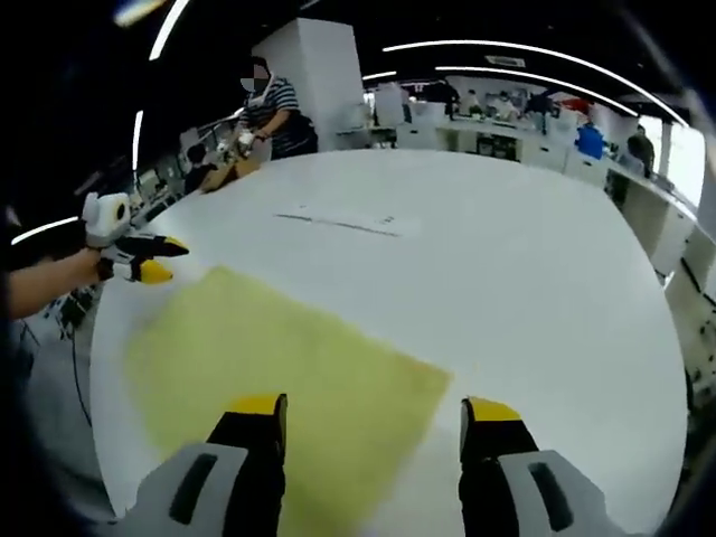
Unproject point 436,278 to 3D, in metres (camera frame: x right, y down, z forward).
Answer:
(0.071, -0.011, 0.246)

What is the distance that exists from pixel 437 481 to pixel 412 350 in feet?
0.347

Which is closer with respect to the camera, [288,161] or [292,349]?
[292,349]

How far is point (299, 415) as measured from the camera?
146 mm

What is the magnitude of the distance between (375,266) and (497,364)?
0.558 ft

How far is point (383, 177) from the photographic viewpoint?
53.0 centimetres

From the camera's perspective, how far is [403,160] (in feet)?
2.115

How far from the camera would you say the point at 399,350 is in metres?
0.187

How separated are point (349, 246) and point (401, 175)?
1.061 feet

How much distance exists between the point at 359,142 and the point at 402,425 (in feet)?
10.143

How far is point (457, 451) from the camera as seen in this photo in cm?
11.7

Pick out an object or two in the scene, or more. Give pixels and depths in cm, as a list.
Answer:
- big white round tabletop [537, 291]: 20.4 cm

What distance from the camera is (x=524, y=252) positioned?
0.255 metres

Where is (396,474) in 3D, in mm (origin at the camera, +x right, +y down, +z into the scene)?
(16, 115, 112)

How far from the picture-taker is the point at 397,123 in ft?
6.271

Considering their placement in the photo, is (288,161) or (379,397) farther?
(288,161)

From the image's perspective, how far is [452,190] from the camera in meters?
0.423

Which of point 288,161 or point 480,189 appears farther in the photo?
point 288,161
